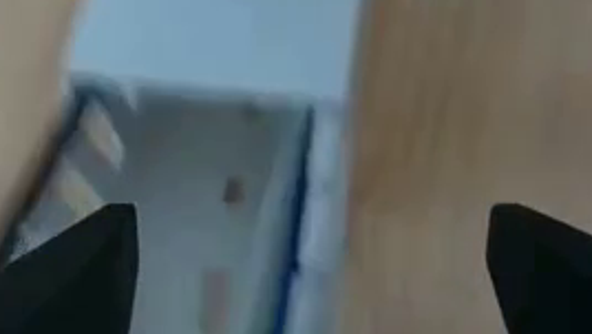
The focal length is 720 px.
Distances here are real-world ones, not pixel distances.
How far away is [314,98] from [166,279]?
0.208ft

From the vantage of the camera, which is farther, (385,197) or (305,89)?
(385,197)

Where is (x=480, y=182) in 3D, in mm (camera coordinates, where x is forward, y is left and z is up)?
(160, -40, -3)

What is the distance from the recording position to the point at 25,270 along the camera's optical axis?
0.080 m

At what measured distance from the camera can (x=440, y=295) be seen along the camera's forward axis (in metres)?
0.152

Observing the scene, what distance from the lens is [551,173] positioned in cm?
16.0

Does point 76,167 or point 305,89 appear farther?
point 76,167

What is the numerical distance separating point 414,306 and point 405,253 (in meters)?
0.011

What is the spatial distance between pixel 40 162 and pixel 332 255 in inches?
2.88

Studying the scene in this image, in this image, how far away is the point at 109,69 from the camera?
0.392 feet

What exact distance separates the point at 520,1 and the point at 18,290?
14.4 centimetres

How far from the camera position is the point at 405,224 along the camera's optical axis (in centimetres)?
15.8

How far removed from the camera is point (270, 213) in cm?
16.1

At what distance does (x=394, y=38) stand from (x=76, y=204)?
0.086m

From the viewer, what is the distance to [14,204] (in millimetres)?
166

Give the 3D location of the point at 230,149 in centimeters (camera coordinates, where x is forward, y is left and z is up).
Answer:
(16.7, 1.5, 0.4)

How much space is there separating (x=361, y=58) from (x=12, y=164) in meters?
0.088

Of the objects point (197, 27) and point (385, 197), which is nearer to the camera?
point (197, 27)

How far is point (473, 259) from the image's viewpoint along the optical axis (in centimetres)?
15.4

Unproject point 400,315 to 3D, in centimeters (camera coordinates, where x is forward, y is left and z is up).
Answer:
(15.1, -2.1, -3.0)

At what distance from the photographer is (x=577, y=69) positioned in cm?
16.9
